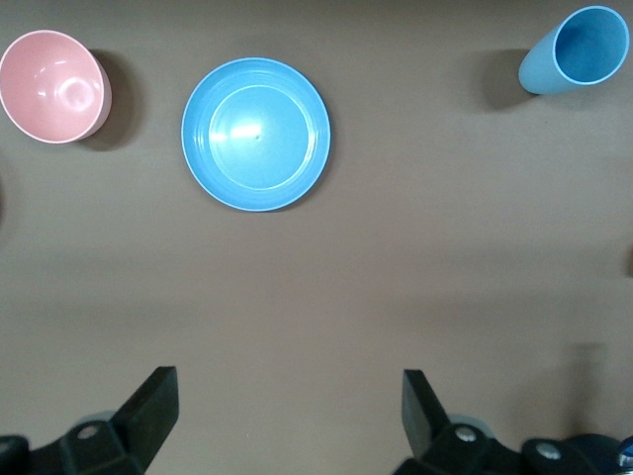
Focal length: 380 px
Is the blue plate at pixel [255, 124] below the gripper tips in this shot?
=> No.
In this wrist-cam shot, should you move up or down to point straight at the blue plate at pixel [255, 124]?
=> Go up.
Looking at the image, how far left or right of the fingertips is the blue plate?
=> From here, 72 millimeters left.
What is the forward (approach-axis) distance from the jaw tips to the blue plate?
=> About 379 millimeters along the axis.
